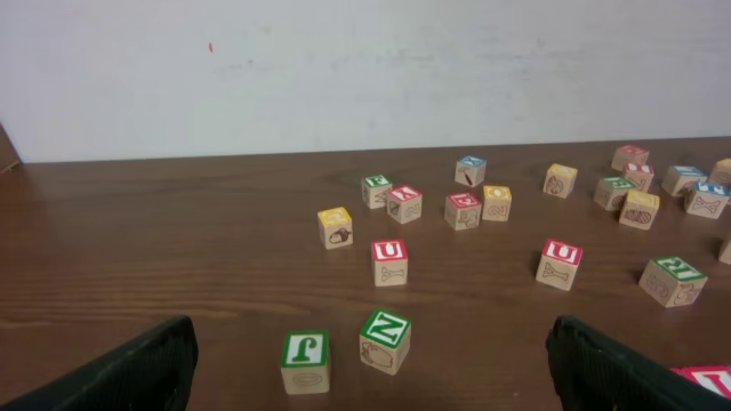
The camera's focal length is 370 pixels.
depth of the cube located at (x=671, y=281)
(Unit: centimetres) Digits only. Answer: 30.5
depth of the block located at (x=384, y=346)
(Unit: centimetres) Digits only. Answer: 25.4
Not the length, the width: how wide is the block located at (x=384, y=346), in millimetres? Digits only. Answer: 36
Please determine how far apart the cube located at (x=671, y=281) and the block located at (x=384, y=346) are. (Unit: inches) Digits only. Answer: 9.8
